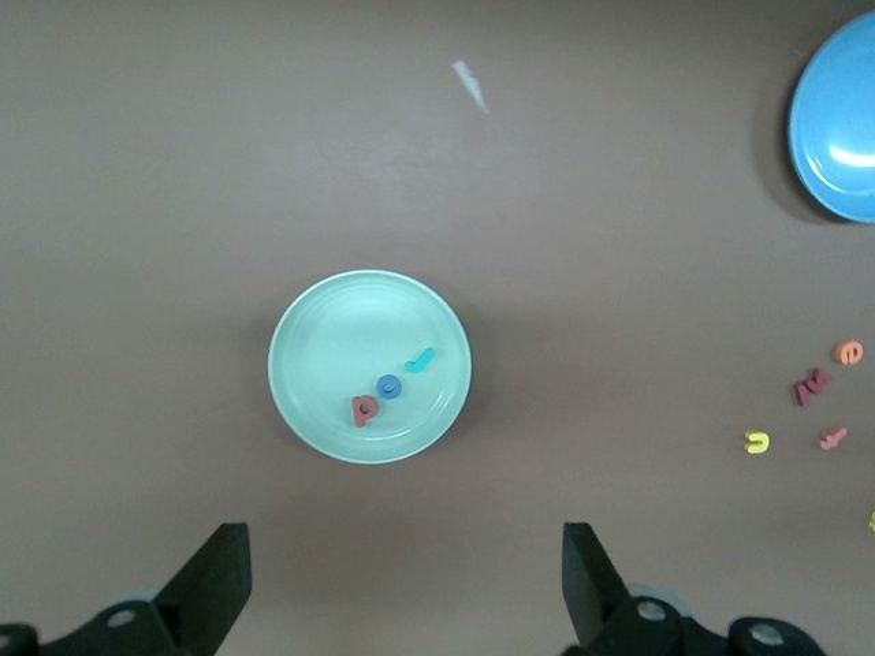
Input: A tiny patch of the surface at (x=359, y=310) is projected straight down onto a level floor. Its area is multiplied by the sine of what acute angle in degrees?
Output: 86
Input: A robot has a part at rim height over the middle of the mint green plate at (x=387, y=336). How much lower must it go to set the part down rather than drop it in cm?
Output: 2.0
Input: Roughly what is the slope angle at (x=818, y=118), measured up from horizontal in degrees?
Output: 9
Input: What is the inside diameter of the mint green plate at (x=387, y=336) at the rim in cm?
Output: 18.5
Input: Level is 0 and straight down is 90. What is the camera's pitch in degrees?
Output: 79
